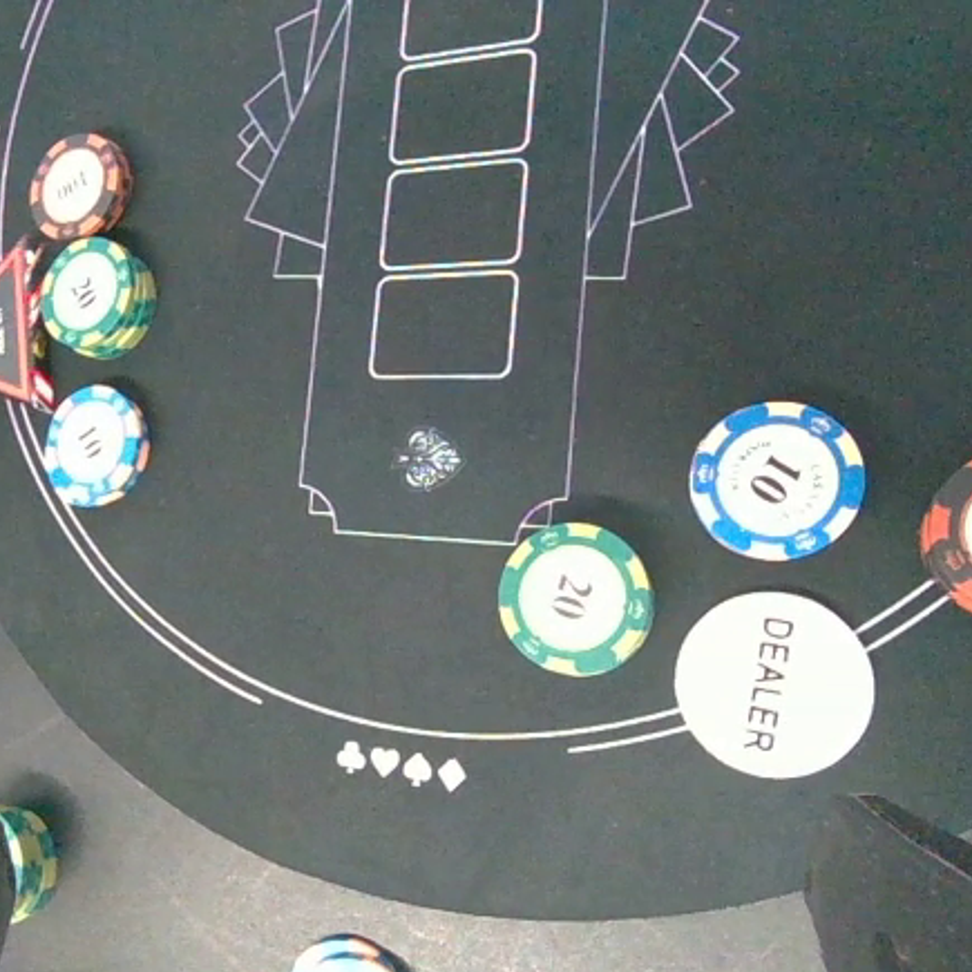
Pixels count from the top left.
If a robot misplaced the blue chip @ (778,470) onto the green chip @ (575,593)'s location, which direction in the image fixes it, left or right?
Answer:
Right.
In image coordinates where x increases rightward, what sign, positive or negative, does the horizontal displacement from the green chip @ (575,593) to the blue chip @ (778,470) have?
Answer:
Positive.
